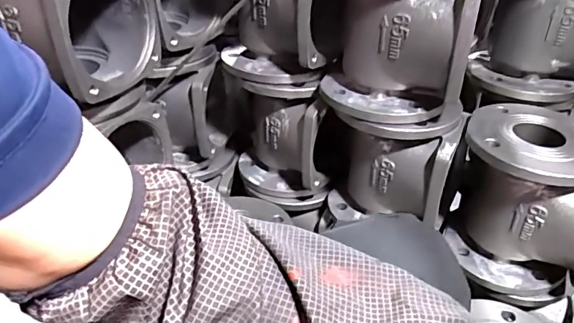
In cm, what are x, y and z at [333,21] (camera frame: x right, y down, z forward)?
(6.2, -18.6, 61.1)

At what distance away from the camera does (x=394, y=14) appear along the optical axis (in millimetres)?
527

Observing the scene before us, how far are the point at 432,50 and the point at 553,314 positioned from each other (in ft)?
1.342

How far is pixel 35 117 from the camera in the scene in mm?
191

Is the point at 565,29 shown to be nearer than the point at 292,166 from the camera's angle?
Yes

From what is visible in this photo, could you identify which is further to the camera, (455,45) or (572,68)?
(572,68)

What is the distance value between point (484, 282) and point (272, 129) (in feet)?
1.232

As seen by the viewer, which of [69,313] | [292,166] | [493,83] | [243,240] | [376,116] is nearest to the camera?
[69,313]

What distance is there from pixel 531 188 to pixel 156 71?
1.804ft

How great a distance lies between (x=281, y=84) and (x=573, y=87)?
427 mm

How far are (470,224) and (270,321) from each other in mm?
477

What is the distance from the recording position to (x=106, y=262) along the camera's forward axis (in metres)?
0.232

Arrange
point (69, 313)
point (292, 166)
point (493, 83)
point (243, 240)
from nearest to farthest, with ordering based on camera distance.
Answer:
point (69, 313) < point (243, 240) < point (493, 83) < point (292, 166)

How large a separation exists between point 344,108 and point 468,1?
0.647 feet

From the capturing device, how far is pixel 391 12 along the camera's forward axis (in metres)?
0.529

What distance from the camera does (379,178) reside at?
0.641m

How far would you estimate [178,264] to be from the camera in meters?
0.245

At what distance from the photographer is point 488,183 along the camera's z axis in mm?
586

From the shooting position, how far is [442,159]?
56.6 cm

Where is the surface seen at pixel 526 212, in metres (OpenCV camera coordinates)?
(0.298, 0.063, 0.551)

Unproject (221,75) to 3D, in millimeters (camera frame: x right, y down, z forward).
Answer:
(-116, -156, 854)

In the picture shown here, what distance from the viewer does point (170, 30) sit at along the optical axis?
2.202 ft

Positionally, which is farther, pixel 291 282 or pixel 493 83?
pixel 493 83
